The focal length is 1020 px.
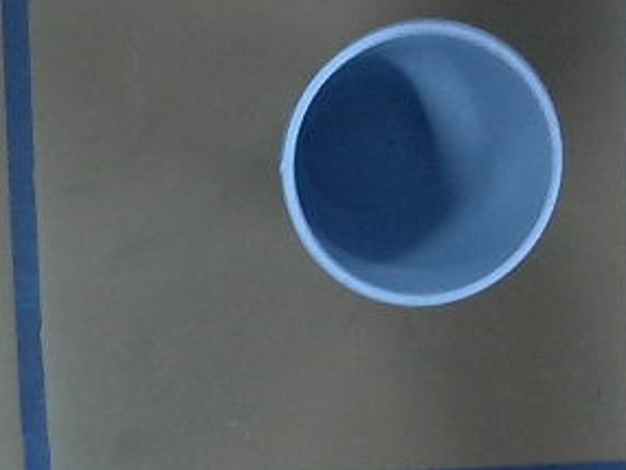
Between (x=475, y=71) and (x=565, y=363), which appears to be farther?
(x=565, y=363)

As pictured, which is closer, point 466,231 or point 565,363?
point 466,231

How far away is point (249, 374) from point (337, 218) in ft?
0.227

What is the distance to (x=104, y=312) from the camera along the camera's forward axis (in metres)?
0.385

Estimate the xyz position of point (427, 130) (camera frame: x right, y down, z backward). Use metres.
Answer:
(0.043, -0.040, -0.388)

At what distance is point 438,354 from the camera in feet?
1.314

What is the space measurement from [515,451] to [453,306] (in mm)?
63

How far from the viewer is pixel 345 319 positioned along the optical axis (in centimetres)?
39.5

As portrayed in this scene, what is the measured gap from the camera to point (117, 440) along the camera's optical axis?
391mm

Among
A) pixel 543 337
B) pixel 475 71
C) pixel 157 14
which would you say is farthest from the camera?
pixel 543 337

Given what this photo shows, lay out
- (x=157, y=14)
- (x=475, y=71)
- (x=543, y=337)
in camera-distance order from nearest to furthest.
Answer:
(x=475, y=71), (x=157, y=14), (x=543, y=337)

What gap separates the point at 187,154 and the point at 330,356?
95mm

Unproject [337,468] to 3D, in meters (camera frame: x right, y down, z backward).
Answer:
(0.009, 0.091, -0.401)

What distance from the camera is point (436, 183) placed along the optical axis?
39.0cm

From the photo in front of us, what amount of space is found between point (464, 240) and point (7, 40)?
182 mm

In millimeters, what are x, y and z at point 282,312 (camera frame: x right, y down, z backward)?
(-12, 30, -392)

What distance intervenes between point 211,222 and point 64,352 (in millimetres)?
75

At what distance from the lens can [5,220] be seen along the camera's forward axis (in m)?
0.376

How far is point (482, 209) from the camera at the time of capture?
0.339 meters

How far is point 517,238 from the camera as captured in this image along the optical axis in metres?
0.301

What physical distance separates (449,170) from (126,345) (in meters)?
0.139

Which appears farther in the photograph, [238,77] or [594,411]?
[594,411]

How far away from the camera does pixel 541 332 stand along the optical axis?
404mm
